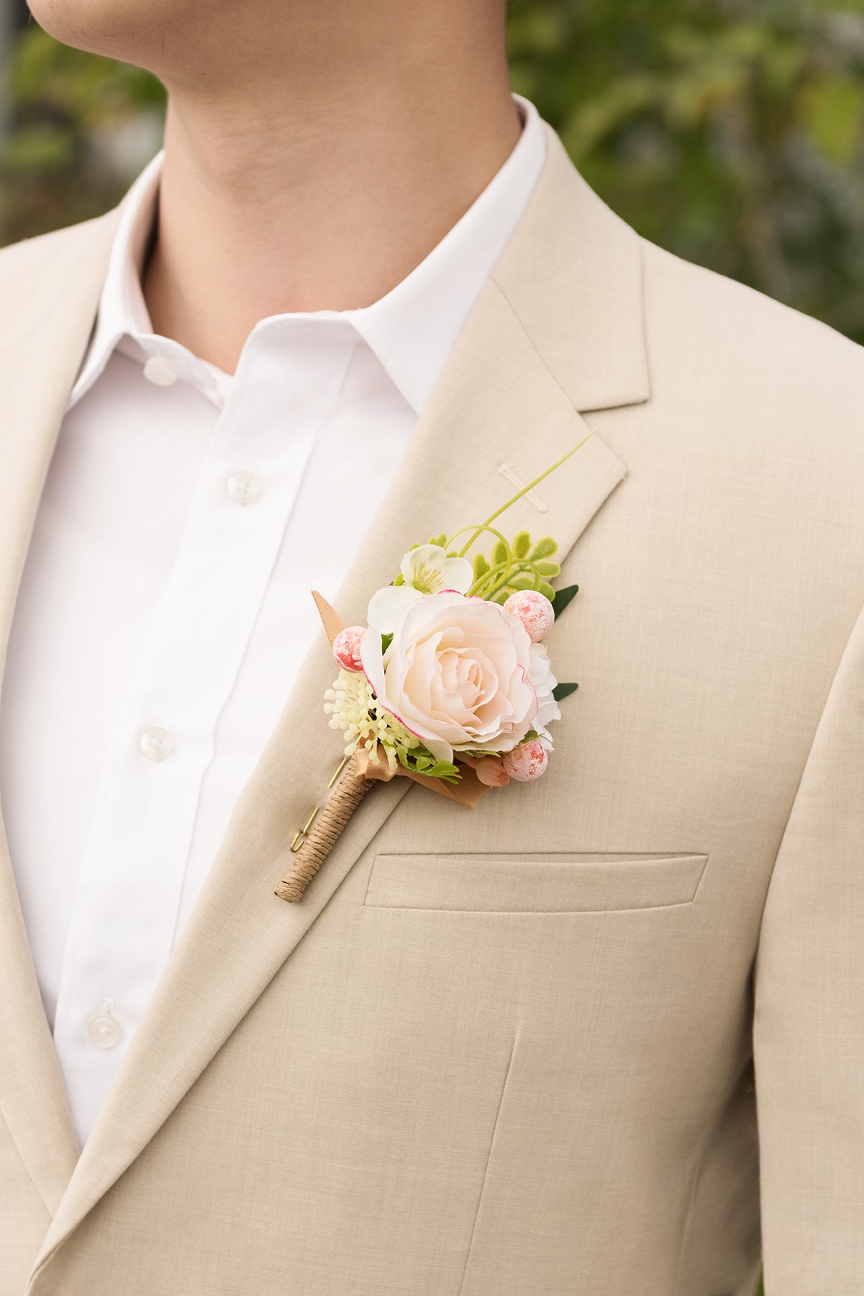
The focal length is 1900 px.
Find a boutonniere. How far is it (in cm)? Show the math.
Location: (443, 678)
Endpoints: (296, 900), (590, 433)
Apparent size = sqrt((590 - 296)^2 + (900 - 433)^2) = 552 px
Real size ≈ 16.1 cm
Distance from the camera = focal length * real size / apparent size = 1900 * 16.1 / 552 = 55.4 cm
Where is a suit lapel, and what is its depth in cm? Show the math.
Location: (302, 747)
Endpoints: (38, 1268), (613, 218)
Apparent size = sqrt((613 - 38)^2 + (1268 - 218)^2) = 1197 px
Real size ≈ 36.1 cm
Distance from the camera = focal length * real size / apparent size = 1900 * 36.1 / 1197 = 57.3 cm
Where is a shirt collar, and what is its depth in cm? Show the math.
Location: (381, 324)
Endpoints: (97, 317), (501, 250)
Apparent size = sqrt((501 - 97)^2 + (317 - 250)^2) = 410 px
Real size ≈ 13.6 cm
Distance from the camera = focal length * real size / apparent size = 1900 * 13.6 / 410 = 63.0 cm
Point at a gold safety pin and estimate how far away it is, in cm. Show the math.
Location: (315, 813)
Endpoints: (292, 853), (346, 756)
Apparent size = sqrt((346 - 292)^2 + (853 - 756)^2) = 111 px
Real size ≈ 3.3 cm
Distance from the camera = focal length * real size / apparent size = 1900 * 3.3 / 111 = 56.5 cm
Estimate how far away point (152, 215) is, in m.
0.701
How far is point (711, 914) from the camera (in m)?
0.584
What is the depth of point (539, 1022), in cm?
57.4
